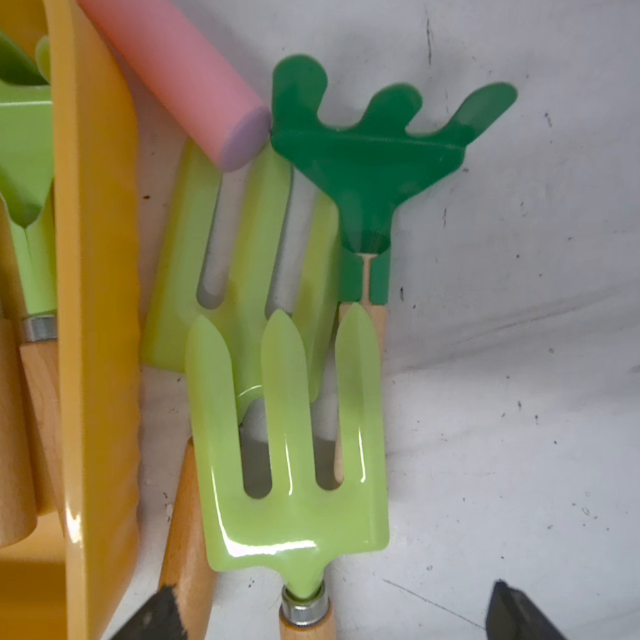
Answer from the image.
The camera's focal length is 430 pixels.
To shift a zoomed-in viewing window from the pink handle @ x=173, y=70 over to the top fork @ x=292, y=490, would the window move right or left? Format: JSON
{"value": "right"}
Sorting the top fork @ x=292, y=490 and the pink handle @ x=173, y=70 by pixel row counted from the top, largest first, which ends up first in the list: the pink handle @ x=173, y=70 or the top fork @ x=292, y=490? Format: JSON
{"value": "the top fork"}
If this photo were printed on thin paper and viewed through the back against a light, would the pink handle @ x=173, y=70 appear to the right or left of the top fork @ x=292, y=490? Format: JSON
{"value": "right"}
